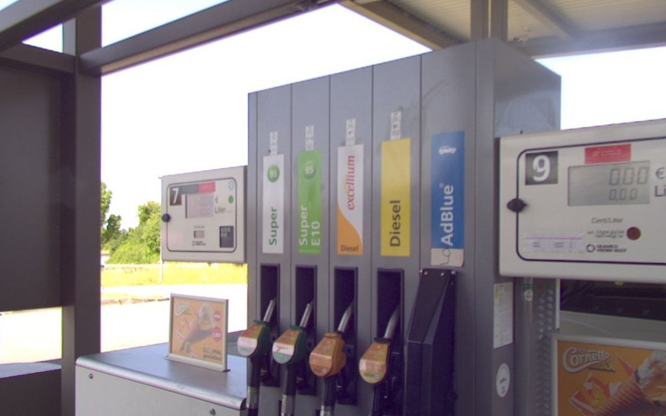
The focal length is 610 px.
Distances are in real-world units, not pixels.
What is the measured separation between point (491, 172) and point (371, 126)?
0.37 m

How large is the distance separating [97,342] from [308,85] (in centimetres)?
820

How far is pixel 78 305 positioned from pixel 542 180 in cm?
328

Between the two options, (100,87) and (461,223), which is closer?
(461,223)

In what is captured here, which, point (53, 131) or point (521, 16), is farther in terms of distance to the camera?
point (53, 131)

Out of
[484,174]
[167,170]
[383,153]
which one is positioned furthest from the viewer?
[167,170]

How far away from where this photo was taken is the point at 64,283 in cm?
389

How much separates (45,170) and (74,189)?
243 mm

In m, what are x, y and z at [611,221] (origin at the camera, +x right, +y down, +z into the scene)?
(0.65, 0.03, 1.49)

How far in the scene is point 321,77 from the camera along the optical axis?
71.7 inches

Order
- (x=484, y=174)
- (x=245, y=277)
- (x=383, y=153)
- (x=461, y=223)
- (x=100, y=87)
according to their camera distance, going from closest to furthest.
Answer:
(x=484, y=174) → (x=461, y=223) → (x=383, y=153) → (x=100, y=87) → (x=245, y=277)

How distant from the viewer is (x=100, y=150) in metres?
4.02

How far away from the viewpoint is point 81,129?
12.9 ft

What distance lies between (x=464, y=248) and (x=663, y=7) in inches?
26.0

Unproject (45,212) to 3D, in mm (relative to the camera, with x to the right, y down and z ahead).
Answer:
(-1906, 29, 3870)

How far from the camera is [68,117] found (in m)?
3.96

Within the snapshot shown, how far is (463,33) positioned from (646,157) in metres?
0.65

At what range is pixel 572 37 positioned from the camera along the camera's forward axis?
1530mm

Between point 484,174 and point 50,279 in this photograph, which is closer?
point 484,174

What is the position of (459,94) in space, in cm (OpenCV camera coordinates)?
(33, -29, 165)

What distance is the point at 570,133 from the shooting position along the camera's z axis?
1.44 metres

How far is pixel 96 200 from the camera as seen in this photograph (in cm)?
397

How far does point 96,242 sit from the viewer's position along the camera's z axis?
3.95m
